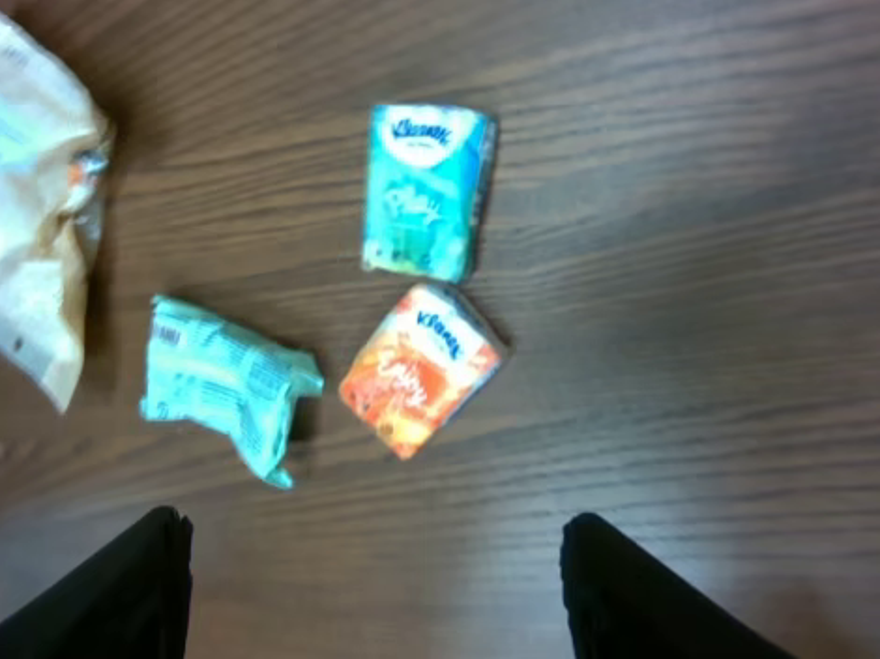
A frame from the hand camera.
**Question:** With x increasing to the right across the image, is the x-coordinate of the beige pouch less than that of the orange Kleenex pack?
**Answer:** yes

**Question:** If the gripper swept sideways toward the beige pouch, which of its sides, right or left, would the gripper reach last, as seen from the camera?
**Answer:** left

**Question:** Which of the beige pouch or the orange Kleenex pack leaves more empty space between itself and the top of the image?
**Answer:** the orange Kleenex pack

